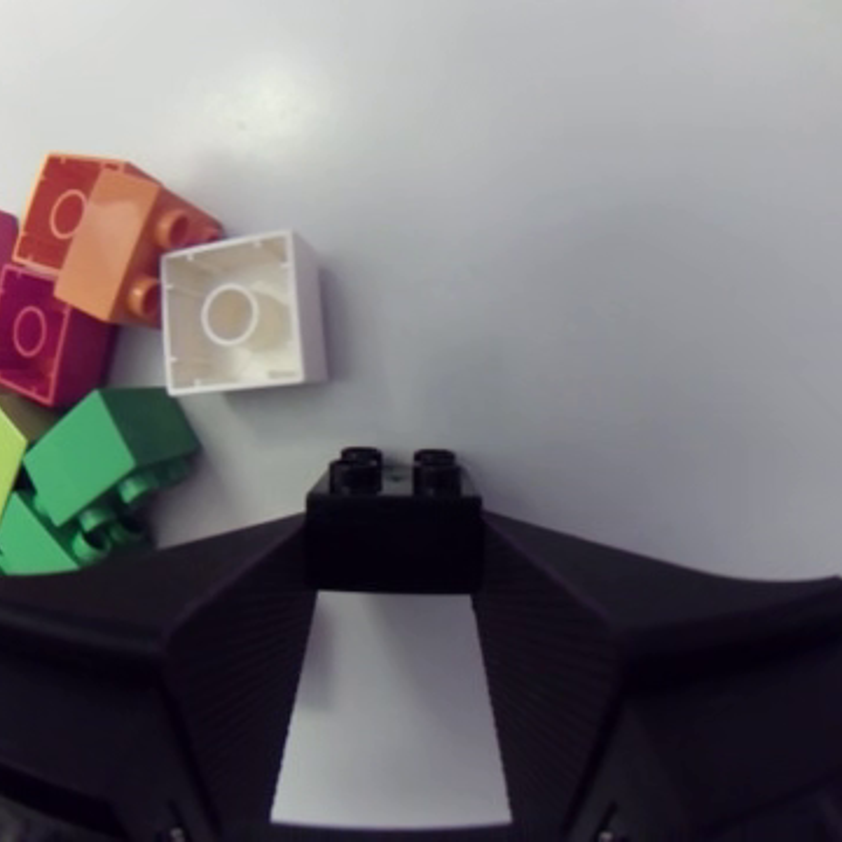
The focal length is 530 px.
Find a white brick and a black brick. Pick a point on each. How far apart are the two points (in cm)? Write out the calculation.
White brick: pixel (242, 314), depth ≈ 10.9 cm
Black brick: pixel (396, 520), depth ≈ 9.3 cm
Difference across the image ≈ 5.1 cm
Depth difference = 10.9 - 9.3 = 1.6 cm
Distance = sqrt(difference across the image^2 + depth difference^2) = sqrt(5.1^2 + 1.6^2) = 5.3 cm
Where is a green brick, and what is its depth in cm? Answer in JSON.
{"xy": [111, 457], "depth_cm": 10.0}
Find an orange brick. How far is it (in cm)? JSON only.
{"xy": [111, 223], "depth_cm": 10.0}
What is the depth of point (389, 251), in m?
0.124
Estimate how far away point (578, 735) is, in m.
0.044
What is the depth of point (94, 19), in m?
0.137
